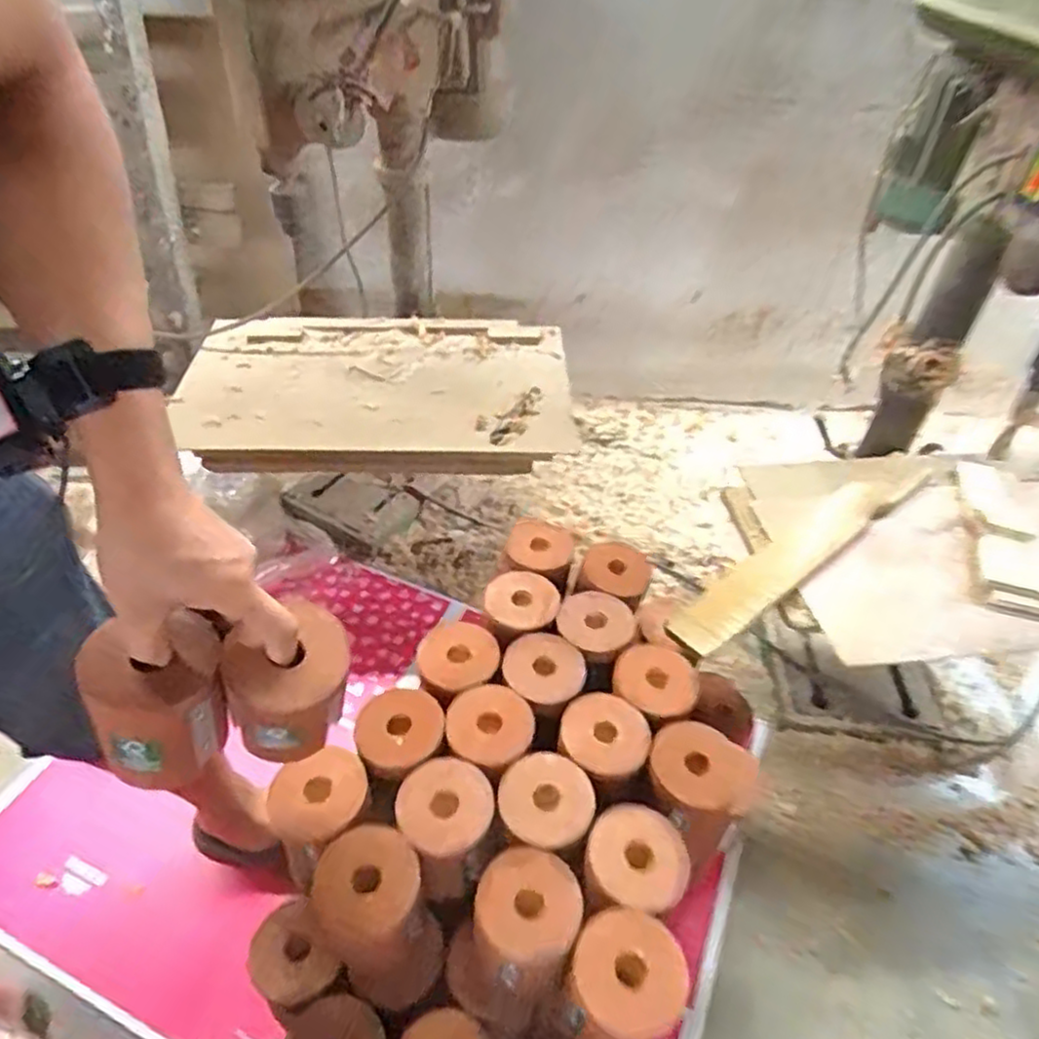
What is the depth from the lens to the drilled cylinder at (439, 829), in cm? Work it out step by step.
Opposite edges: (444, 756), (444, 902)
Actual span across the view ≈ 12.5 cm
Span in the image = 902 − 756 = 146 px
Focal length ≈ 700 px
Depth = focal length × actual span / span in the image = 700 × 12.5 / 146 = 59.9 cm
